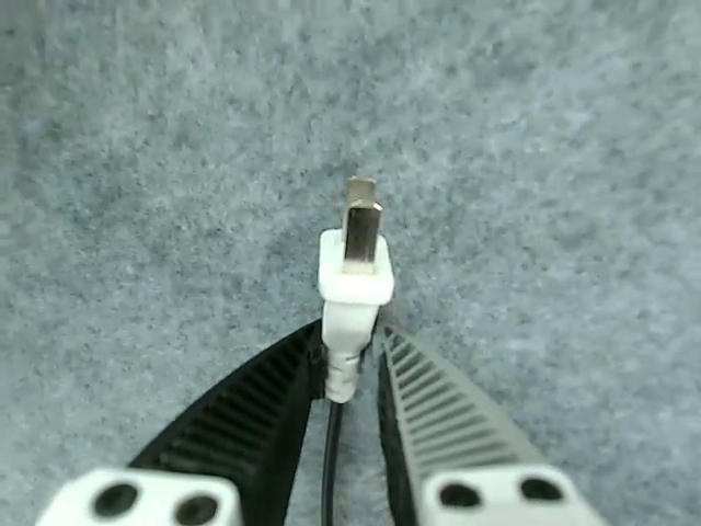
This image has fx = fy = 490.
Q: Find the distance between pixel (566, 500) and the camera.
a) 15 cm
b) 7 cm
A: b
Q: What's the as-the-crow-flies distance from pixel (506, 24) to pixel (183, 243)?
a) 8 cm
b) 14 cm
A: a
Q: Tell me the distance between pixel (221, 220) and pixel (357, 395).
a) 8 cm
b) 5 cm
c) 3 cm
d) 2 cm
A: b
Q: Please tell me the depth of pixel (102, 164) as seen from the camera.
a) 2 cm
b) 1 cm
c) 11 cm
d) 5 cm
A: c
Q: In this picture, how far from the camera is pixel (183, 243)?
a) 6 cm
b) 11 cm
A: b
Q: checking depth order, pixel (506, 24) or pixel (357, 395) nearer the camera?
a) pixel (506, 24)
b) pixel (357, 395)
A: a
